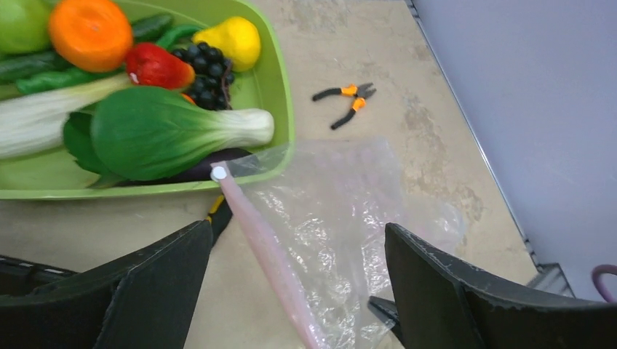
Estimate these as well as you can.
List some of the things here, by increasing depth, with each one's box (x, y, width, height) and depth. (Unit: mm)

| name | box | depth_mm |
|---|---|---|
| green bok choy | [90, 86, 184, 95] | 277 |
| green bok choy | [0, 73, 131, 86] | 317 |
| orange fruit | [49, 0, 84, 73] | 337 |
| green plastic basin | [0, 0, 295, 199] | 345 |
| red bell pepper | [125, 42, 70, 47] | 347 |
| purple eggplant | [116, 148, 136, 39] | 373 |
| yellow and black tool | [206, 194, 27, 51] | 393 |
| green cucumber | [0, 13, 174, 71] | 414 |
| yellow pear | [192, 17, 69, 55] | 423 |
| black grape bunch | [172, 42, 63, 69] | 426 |
| orange and black pliers | [312, 83, 64, 47] | 587 |

